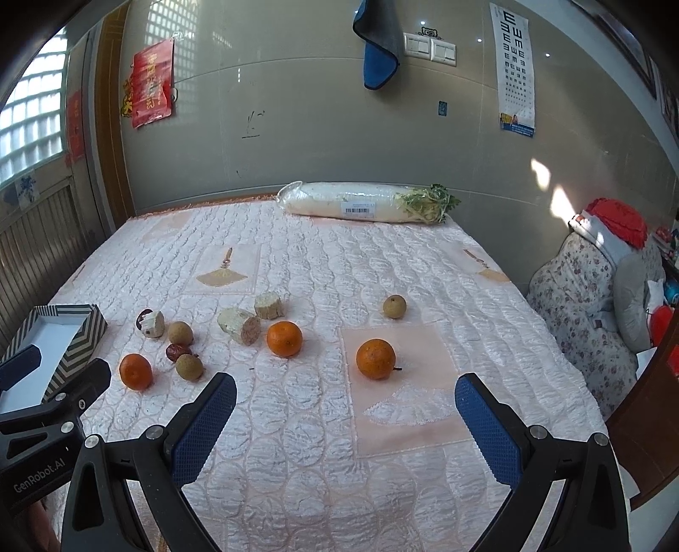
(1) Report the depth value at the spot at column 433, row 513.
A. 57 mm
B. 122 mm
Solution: B. 122 mm
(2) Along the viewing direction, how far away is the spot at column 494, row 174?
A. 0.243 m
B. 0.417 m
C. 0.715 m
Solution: C. 0.715 m
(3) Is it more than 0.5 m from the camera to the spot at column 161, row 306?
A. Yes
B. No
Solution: B. No
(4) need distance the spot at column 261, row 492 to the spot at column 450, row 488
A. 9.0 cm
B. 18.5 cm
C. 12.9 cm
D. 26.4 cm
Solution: C. 12.9 cm
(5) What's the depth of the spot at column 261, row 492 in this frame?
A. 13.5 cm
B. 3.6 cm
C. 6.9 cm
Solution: A. 13.5 cm
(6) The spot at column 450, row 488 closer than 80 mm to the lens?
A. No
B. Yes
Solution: A. No
